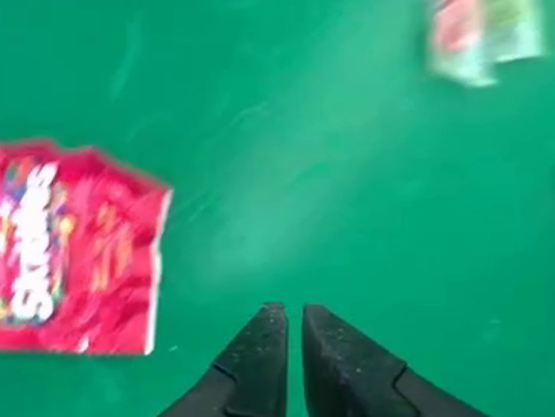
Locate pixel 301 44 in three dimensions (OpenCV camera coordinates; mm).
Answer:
(11, -75, 232)

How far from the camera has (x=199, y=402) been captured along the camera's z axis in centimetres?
6.2

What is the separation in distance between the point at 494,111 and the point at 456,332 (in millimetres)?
113

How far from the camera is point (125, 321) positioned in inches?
7.62

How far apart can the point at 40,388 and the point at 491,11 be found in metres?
0.27

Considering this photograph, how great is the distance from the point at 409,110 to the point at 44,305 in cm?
18.6

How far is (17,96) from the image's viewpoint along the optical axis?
0.633 feet

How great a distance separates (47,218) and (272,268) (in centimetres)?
9.5

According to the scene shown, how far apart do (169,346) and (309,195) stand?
0.09m

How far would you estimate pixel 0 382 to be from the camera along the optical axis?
17.8 cm

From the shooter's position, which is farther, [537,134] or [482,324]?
[537,134]

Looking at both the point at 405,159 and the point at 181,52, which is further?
the point at 405,159

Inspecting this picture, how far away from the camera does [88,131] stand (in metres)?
0.20

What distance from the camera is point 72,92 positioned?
200 millimetres

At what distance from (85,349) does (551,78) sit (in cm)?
26.7

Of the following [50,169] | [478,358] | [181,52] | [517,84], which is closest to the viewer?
[50,169]

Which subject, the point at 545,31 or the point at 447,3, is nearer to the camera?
the point at 447,3

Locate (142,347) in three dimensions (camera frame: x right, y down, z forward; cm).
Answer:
(-5.5, 5.7, 19.4)

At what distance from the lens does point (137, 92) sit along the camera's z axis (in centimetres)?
20.7

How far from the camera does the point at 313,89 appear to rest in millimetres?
231

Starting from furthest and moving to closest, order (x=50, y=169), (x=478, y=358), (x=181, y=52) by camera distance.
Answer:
1. (x=478, y=358)
2. (x=181, y=52)
3. (x=50, y=169)

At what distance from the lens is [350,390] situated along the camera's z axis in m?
0.07

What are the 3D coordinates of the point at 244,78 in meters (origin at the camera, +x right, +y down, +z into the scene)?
(-0.015, -0.057, 0.222)
